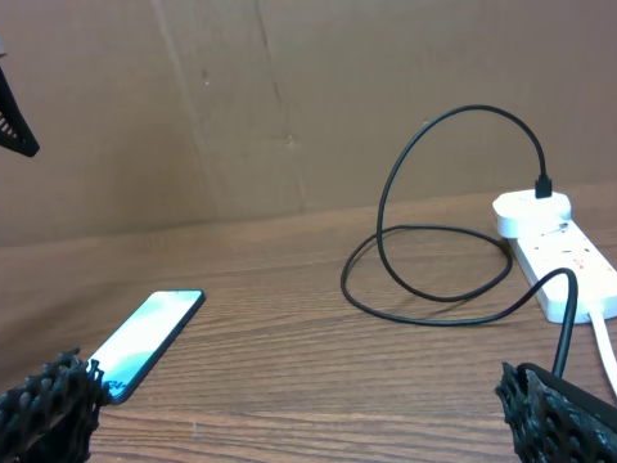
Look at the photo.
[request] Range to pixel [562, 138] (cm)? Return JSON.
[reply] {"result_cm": 53.7}
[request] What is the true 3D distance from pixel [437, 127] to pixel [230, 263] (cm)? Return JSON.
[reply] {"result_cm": 33.2}
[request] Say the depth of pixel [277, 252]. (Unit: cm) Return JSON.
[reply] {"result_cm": 55.4}
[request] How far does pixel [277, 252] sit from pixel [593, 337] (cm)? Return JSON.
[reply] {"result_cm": 35.6}
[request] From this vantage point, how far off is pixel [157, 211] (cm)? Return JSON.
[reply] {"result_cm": 72.1}
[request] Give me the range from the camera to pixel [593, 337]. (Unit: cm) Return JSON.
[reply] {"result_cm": 31.6}
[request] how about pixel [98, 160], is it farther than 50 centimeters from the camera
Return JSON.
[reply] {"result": true}
